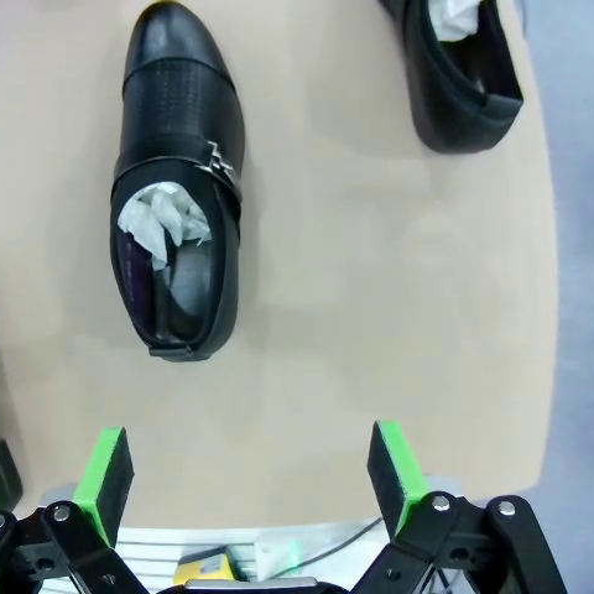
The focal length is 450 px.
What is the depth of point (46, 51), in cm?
32.8
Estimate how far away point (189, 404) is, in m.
0.367
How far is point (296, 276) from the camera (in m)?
0.345
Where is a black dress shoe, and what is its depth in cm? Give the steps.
Location: (182, 139)
Opposite edges: (116, 178), (238, 184)
Size in the image = sqrt((238 - 116)^2 + (184 - 178)^2) = 122 px
Physical size ≈ 7.5 cm
Distance from the camera = focal length * physical size / size in the image = 450 * 7.5 / 122 = 27.7 cm
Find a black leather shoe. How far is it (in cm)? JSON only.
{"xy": [464, 93], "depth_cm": 23.2}
